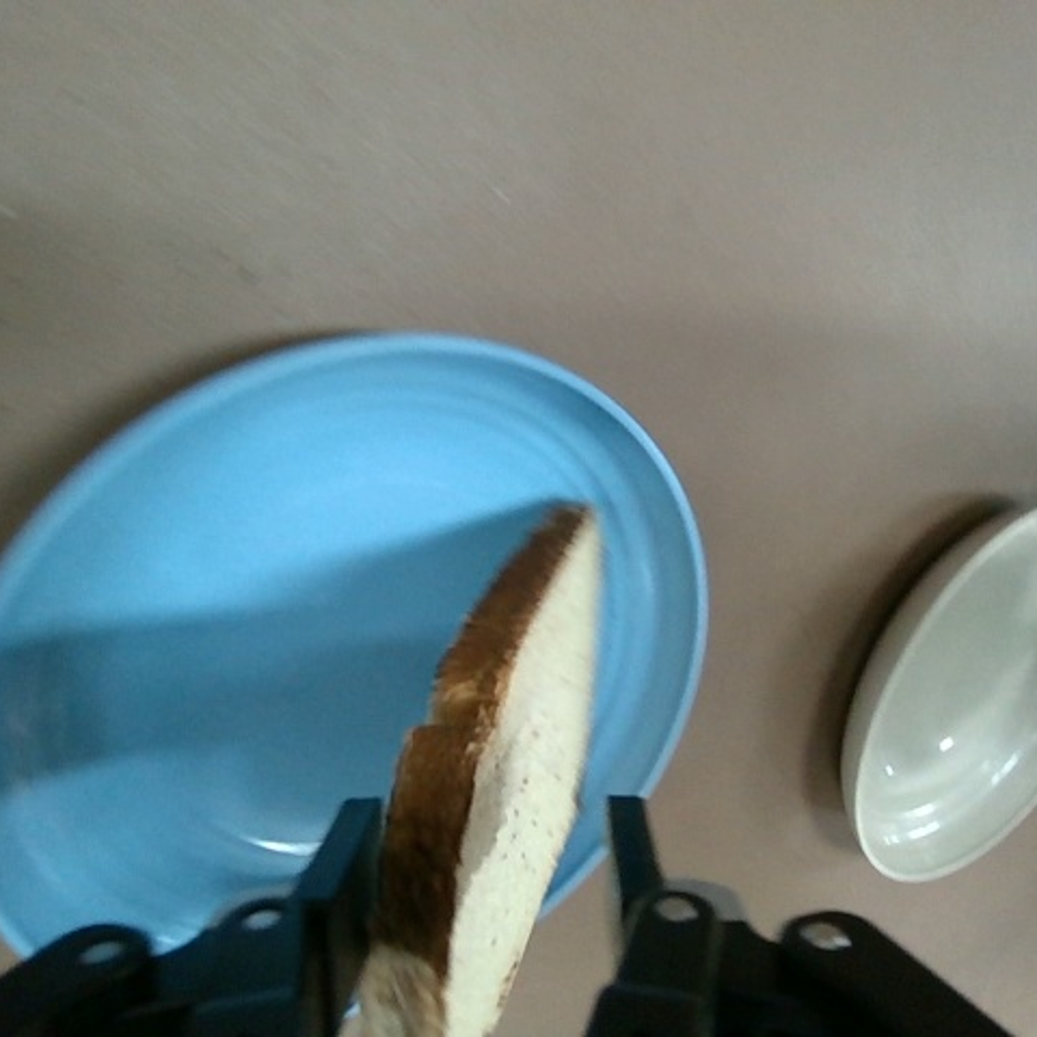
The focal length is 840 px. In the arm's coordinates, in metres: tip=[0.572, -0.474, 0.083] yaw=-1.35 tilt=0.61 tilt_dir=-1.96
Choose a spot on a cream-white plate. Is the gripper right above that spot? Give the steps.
Cream-white plate: pixel (990, 668)
Spot straight below the gripper: (491, 837)
Offset right in the image ~ 0.313 m
Offset up in the image ~ -0.114 m (measured in the arm's xy plane; from this camera angle, the point appears above the landing spot)
Image right, in the arm's axes = (cos(yaw), sin(yaw)) = (cos(-1.35), sin(-1.35)) = (0.219, -0.976)
Image up, in the arm's axes = (-sin(yaw), cos(yaw)) = (0.976, 0.219)
Move = offset right * image right + offset up * image up = 0.313 * (0.219, -0.976) + (-0.114) * (0.976, 0.219) = (-0.043, -0.330) m
New position = tip + move = (0.572, -0.474) + (-0.043, -0.330) = (0.529, -0.804) m
Length of the move = sqrt((-0.043)**2 + (-0.330)**2) = 0.333 m
Lined up (within 0.02 m)? 0.333 >= 0.02, so no
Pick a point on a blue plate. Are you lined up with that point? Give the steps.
Blue plate: pixel (204, 642)
Spot straight below the gripper: (491, 837)
Offset right in the image ~ -0.038 m
Offset up in the image ~ 0.016 m
Image right, in the arm's axes = (cos(yaw), sin(yaw)) = (cos(-1.35), sin(-1.35)) = (0.219, -0.976)
Image up, in the arm's axes = (-sin(yaw), cos(yaw)) = (0.976, 0.219)
Move = offset right * image right + offset up * image up = -0.038 * (0.219, -0.976) + 0.016 * (0.976, 0.219) = (0.007, 0.041) m
New position = tip + move = (0.572, -0.474) + (0.007, 0.041) = (0.579, -0.433) m
Length of the move = sqrt(0.007**2 + 0.041**2) = 0.042 m
Lined up (within 0.02 m)? 0.042 >= 0.02, so no
